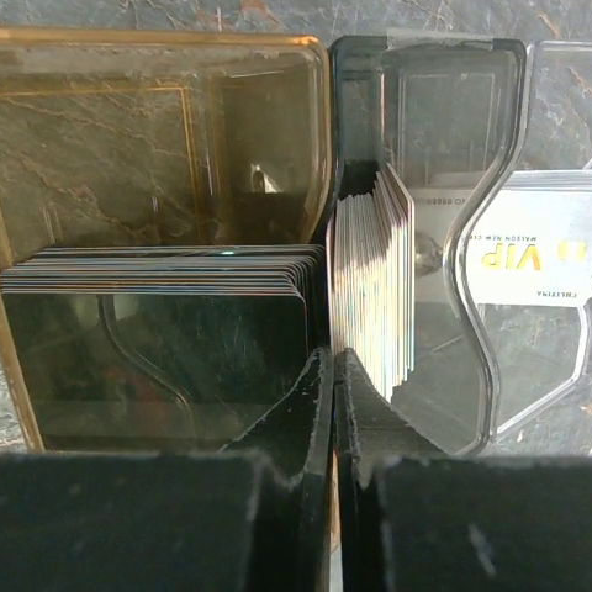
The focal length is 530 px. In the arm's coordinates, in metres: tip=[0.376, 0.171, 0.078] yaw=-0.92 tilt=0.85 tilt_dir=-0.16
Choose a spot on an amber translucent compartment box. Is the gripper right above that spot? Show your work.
Amber translucent compartment box: at (122, 138)
Where the gripper would land: (217, 294)
Offset right in the picture: about -0.027 m
Offset up in the picture: about 0.057 m
Picture right, in the arm's axes = (cos(yaw), sin(yaw)) = (cos(-0.92), sin(-0.92)) = (0.606, -0.796)
Picture up, in the arm's axes = (-sin(yaw), cos(yaw)) = (0.796, 0.606)
Move = offset right * picture right + offset up * picture up = -0.027 * (0.606, -0.796) + 0.057 * (0.796, 0.606) = (0.029, 0.056) m
Goal = tip + move = (0.376, 0.171) + (0.029, 0.056) = (0.405, 0.227) m
Distance to move = sqrt(0.029^2 + 0.056^2) = 0.063 m
Lined up (within 0.02 m)? 0.063 >= 0.02, so no
